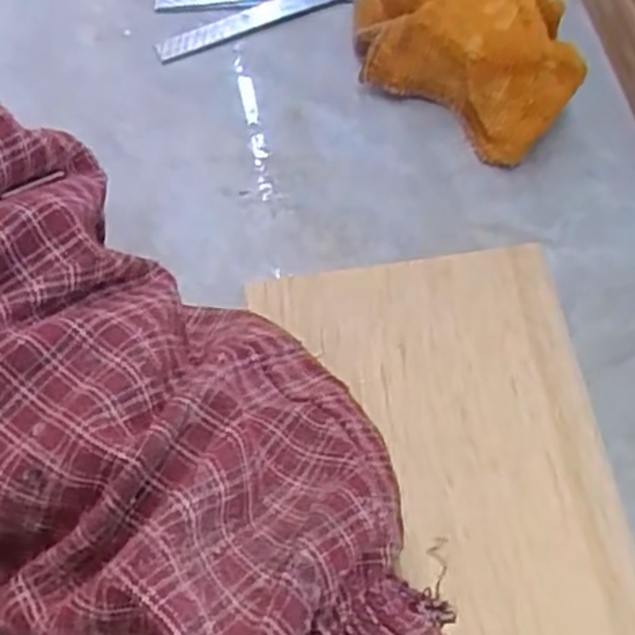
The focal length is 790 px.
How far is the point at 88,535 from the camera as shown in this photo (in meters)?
0.160

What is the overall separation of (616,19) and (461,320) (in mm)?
200

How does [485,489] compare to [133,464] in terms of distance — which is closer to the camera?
[133,464]

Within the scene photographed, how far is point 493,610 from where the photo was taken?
0.218 m

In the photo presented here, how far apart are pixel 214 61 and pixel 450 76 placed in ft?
0.392

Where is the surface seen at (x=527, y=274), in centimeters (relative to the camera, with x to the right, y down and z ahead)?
(7.0, -1.4, 26.3)

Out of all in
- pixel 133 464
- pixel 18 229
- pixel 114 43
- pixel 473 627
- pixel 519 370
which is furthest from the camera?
pixel 114 43

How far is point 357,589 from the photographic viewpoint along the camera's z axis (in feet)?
0.558

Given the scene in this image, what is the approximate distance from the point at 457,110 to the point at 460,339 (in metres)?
0.162

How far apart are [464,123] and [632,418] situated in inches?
6.13

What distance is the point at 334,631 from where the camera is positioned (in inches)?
6.44

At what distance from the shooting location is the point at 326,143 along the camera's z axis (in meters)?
0.372

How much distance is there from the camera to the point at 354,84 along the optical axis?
1.262 ft

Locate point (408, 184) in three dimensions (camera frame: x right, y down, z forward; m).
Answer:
(0.041, -0.060, 0.356)

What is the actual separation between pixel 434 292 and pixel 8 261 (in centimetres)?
13.6

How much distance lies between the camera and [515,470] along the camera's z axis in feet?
0.775

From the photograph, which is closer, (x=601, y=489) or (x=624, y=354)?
(x=601, y=489)

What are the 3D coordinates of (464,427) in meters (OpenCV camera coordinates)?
(0.045, 0.034, 0.241)

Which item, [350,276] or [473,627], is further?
[350,276]

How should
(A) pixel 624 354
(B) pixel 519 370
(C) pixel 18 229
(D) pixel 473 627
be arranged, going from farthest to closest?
(A) pixel 624 354 → (B) pixel 519 370 → (D) pixel 473 627 → (C) pixel 18 229

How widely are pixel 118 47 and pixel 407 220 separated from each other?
0.183 metres

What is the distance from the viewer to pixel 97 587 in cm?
14.8

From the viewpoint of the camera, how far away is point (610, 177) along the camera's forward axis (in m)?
0.361
